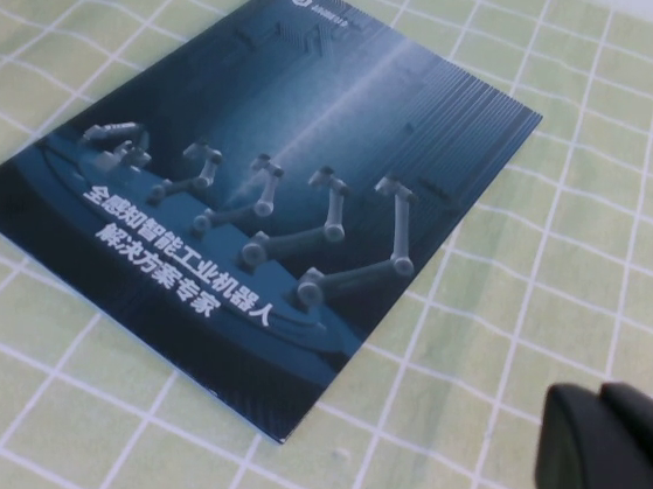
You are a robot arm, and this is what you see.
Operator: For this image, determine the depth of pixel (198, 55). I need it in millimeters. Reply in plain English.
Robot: Relative to the camera, pixel (198, 55) sits at a depth of 452 mm.
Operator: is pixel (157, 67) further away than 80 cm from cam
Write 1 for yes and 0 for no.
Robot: 0
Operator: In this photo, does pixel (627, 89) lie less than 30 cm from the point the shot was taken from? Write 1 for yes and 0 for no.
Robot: 0
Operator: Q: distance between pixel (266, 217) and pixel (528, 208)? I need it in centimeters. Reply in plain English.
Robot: The estimated distance from pixel (528, 208) to pixel (266, 217) is 15.6 cm.
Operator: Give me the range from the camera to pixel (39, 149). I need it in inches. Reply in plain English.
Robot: The camera sees pixel (39, 149) at a depth of 15.3 in.
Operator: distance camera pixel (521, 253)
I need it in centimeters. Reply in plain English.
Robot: Pixel (521, 253) sits 39.9 cm from the camera.
